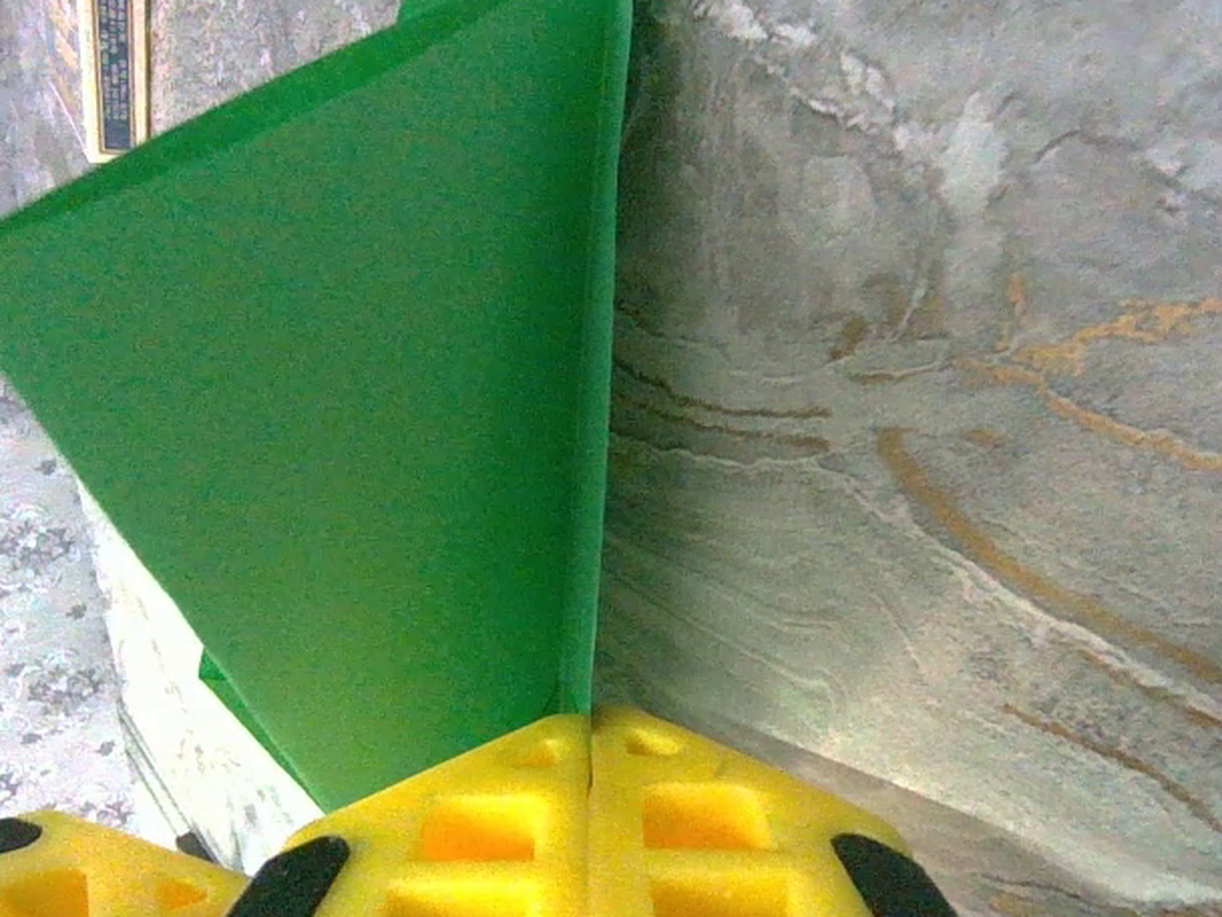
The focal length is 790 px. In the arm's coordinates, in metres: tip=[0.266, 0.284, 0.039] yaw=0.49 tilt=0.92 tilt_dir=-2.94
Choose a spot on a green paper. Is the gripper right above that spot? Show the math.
Green paper: at (304, 332)
Spot straight below the gripper: (719, 688)
Offset right in the image: about -0.009 m
Offset up in the image: about 0.050 m
Image right, in the arm's axes = (cos(yaw), sin(yaw)) = (cos(0.49), sin(0.49)) = (0.882, 0.471)
Image up, in the arm's axes = (-sin(yaw), cos(yaw)) = (-0.471, 0.882)
Move = offset right * image right + offset up * image up = -0.009 * (0.882, 0.471) + 0.050 * (-0.471, 0.882) = (-0.031, 0.040) m
Goal = tip + move = (0.266, 0.284) + (-0.031, 0.040) = (0.235, 0.324) m
Distance to move = sqrt((-0.031)^2 + 0.040^2) = 0.051 m
Lined up (within 0.02 m)? 0.051 >= 0.02, so no
